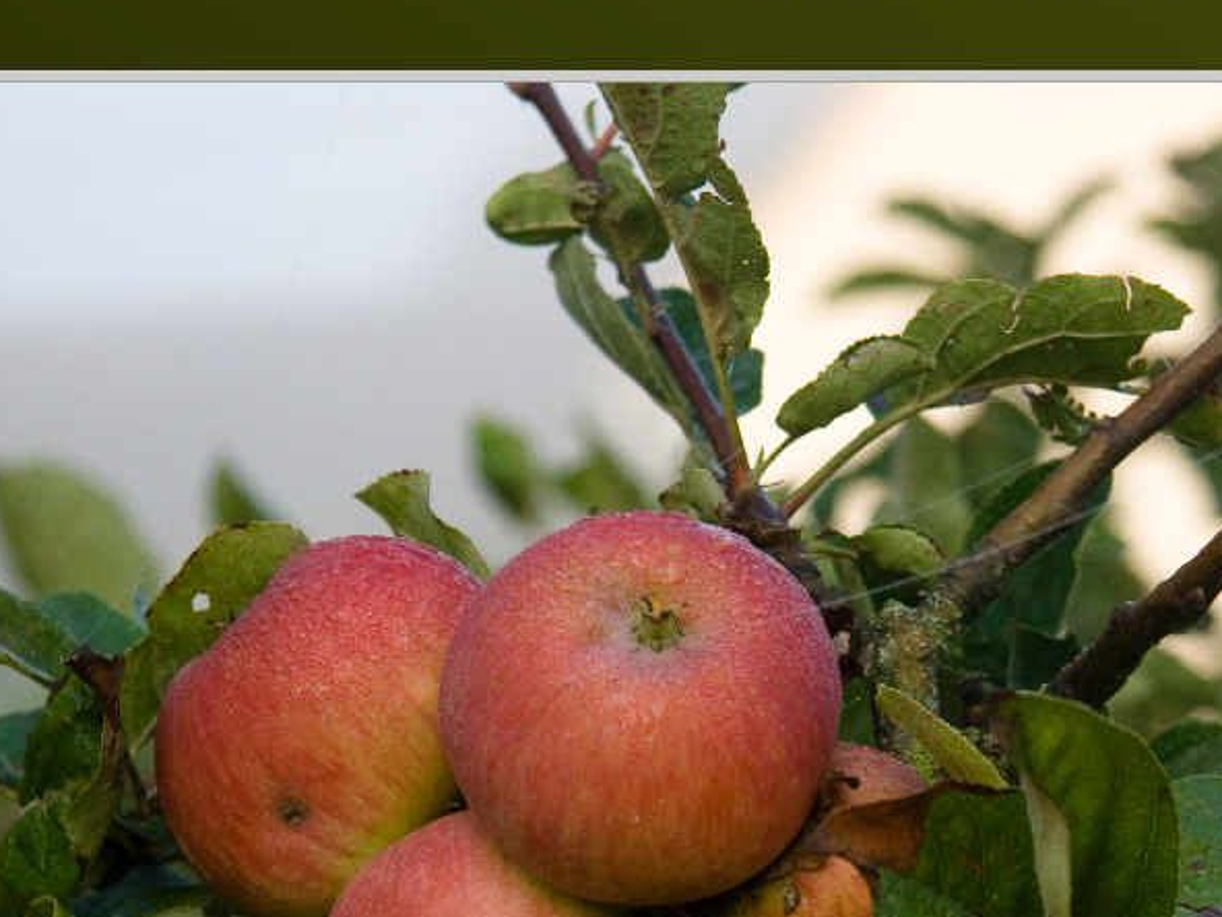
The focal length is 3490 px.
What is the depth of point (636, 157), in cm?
66.6
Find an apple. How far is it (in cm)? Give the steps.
Position in the image: (640, 709)
Edge pixels: (444, 692), (834, 723)
Apparent span = sqrt((834 - 444)^2 + (723 - 692)^2) = 391 px
Real span: about 6.4 cm
Distance from the camera = focal length * real span / apparent span = 3490 * 6.4 / 391 = 57.1 cm
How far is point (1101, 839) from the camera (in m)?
0.555
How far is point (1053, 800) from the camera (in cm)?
55.2
